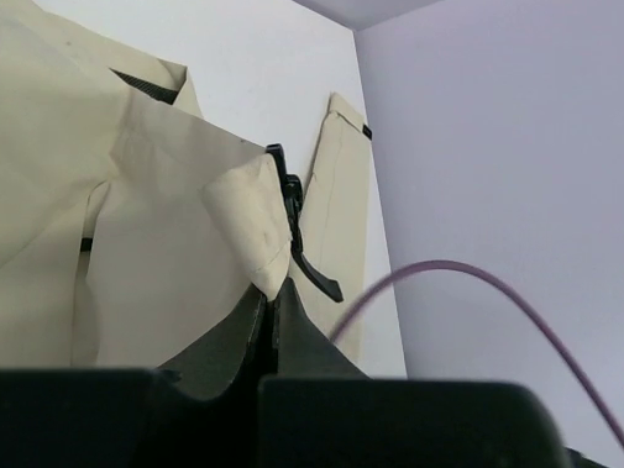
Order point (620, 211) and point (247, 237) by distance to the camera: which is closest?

Point (247, 237)

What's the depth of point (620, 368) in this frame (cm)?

76.1 centimetres

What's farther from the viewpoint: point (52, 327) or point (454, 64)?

Point (454, 64)

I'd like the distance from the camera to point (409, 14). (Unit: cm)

80.8 centimetres

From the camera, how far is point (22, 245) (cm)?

32.3 centimetres

